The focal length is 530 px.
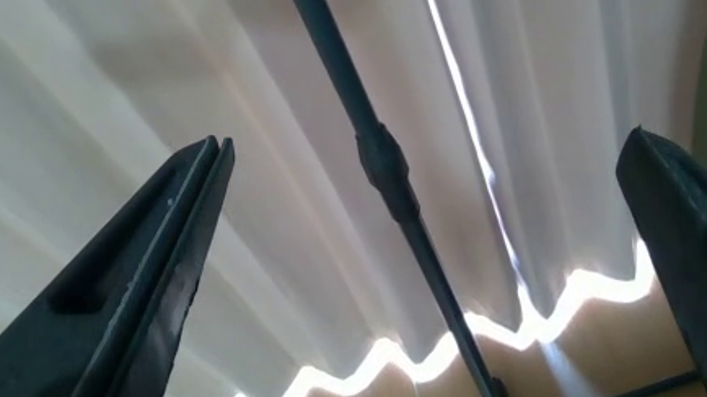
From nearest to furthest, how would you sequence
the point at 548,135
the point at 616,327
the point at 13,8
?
the point at 13,8, the point at 548,135, the point at 616,327

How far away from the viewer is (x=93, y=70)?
0.61 meters

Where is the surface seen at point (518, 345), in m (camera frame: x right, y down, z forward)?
(0.339, 0.302, 1.072)

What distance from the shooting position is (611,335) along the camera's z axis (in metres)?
1.02

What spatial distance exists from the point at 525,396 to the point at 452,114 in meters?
0.62

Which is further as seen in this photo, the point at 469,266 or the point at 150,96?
the point at 469,266

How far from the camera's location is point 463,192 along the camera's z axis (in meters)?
0.80

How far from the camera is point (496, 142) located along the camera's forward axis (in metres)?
0.73

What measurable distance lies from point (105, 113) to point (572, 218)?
0.71 m

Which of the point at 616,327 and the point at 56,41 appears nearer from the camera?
the point at 56,41

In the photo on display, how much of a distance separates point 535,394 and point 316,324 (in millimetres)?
443

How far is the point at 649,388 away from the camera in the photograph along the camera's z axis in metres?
0.94

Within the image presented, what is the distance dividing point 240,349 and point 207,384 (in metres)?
0.13

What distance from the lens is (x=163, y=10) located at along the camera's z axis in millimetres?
571

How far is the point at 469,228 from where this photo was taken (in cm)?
85.1

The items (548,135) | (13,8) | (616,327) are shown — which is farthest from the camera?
(616,327)

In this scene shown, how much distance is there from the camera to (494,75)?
65.9 centimetres

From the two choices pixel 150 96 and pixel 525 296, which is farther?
pixel 525 296

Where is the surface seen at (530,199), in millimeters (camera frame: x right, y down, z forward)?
(278, 1, 814)

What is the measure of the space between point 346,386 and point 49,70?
840 mm

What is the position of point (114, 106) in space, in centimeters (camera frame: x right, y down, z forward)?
(-28.6, -11.1, 64.7)

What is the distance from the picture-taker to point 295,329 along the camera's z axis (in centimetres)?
100.1

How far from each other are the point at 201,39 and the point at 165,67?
0.188 feet
